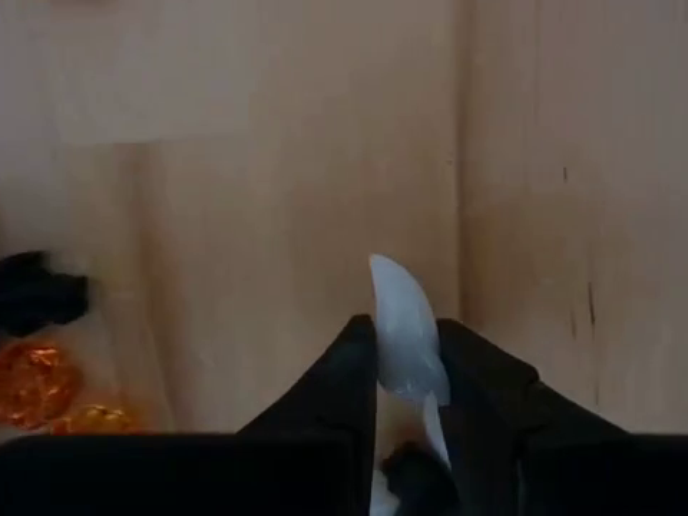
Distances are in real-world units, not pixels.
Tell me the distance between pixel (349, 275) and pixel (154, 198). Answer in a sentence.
The 3D distance between pixel (349, 275) and pixel (154, 198) comes to 50 mm.
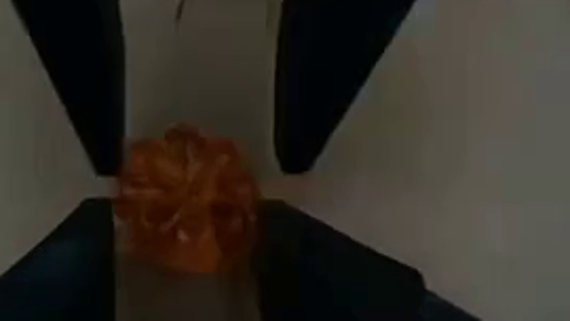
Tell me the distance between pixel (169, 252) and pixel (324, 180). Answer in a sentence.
The 3D distance between pixel (169, 252) and pixel (324, 180) comes to 31 mm.
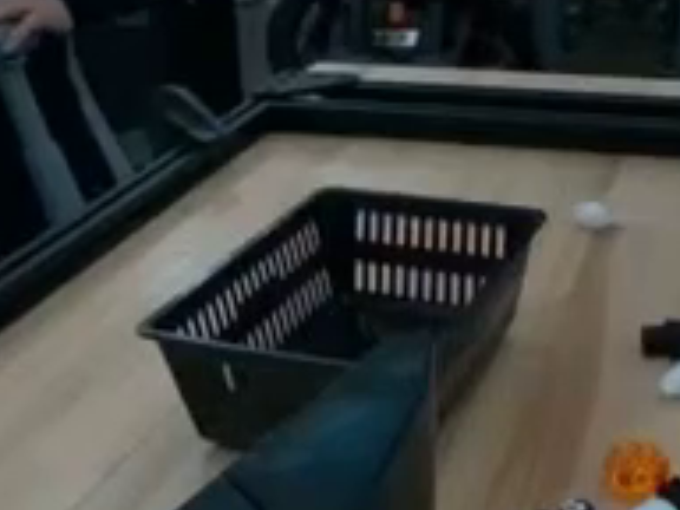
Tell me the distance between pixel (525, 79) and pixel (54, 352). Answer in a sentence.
The 3D distance between pixel (525, 79) and pixel (54, 352) comes to 493 mm.
